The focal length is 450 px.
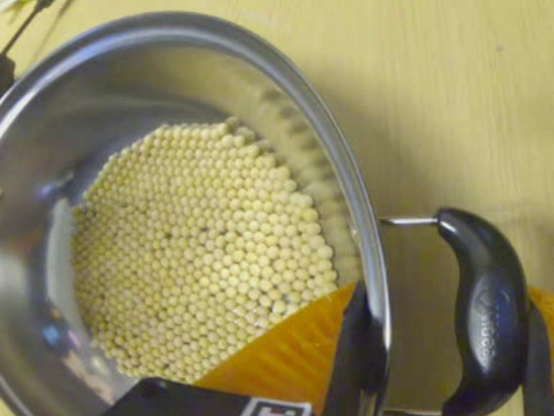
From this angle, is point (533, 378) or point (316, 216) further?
point (316, 216)

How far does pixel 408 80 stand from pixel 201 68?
0.117 meters

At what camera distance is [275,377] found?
10.5 centimetres

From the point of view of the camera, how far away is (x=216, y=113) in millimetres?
243

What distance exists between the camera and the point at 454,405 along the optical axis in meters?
0.113

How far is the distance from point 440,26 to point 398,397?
0.241m

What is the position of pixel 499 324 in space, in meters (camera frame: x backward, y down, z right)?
(-0.107, 0.040, 0.058)

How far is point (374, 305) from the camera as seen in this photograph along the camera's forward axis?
13.3 cm

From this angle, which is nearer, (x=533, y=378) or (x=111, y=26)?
(x=533, y=378)

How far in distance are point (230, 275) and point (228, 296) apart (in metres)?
0.013

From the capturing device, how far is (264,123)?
220 millimetres

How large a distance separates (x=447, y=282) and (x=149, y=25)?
0.205m

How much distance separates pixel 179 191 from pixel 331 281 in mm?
113

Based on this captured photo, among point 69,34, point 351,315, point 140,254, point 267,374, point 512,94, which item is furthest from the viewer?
point 69,34

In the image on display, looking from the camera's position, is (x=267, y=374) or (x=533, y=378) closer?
(x=533, y=378)

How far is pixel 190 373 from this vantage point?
22.5 centimetres

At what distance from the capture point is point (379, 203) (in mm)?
219

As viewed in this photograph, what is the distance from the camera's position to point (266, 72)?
17.1cm

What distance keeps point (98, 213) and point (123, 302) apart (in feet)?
0.229

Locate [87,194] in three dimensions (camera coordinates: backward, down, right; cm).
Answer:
(-29.2, -0.3, -13.7)

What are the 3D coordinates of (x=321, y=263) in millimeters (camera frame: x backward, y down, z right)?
(-213, 31, 21)

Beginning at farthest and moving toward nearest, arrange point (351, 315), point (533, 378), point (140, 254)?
point (140, 254) → point (351, 315) → point (533, 378)

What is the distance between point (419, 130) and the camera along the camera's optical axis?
220 millimetres
